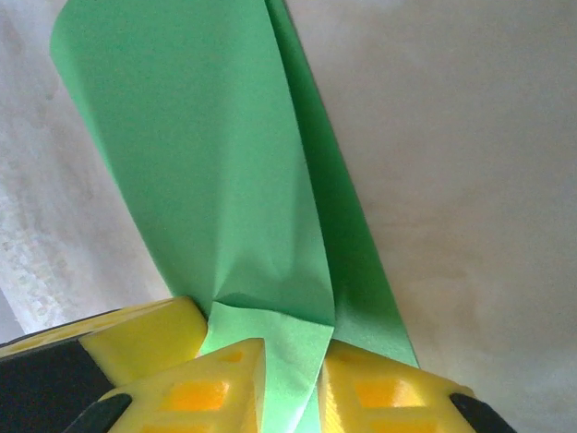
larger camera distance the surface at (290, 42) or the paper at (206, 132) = paper at (206, 132)
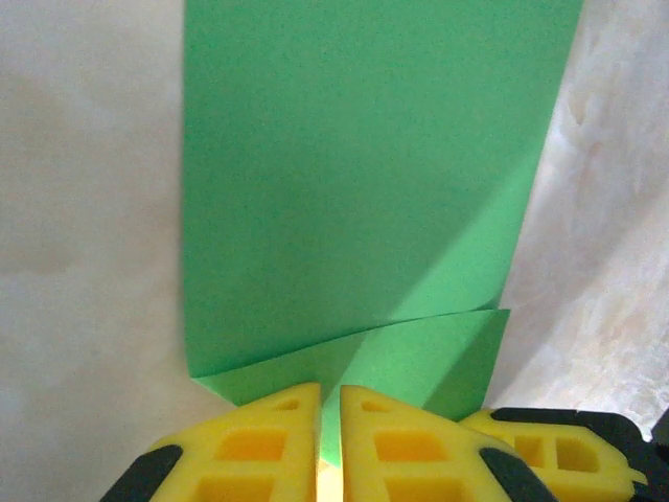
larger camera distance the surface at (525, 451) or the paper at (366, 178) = surface at (525, 451)
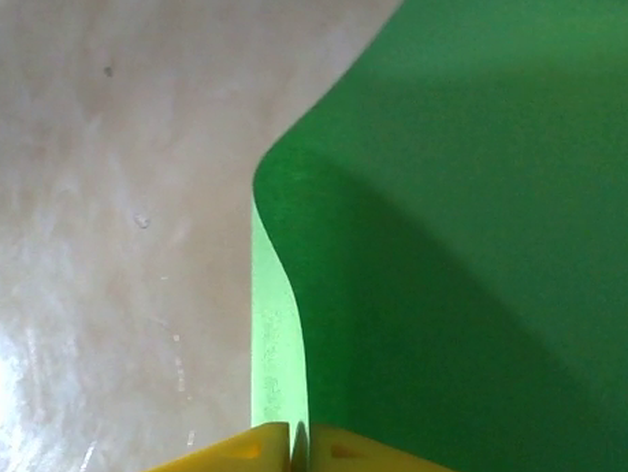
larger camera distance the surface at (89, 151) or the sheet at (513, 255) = surface at (89, 151)
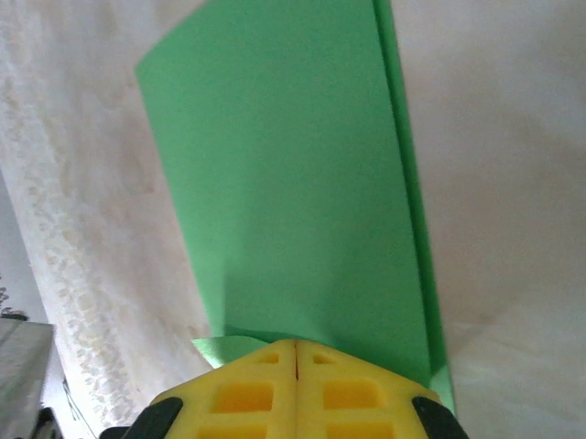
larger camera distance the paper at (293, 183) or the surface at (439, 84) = paper at (293, 183)
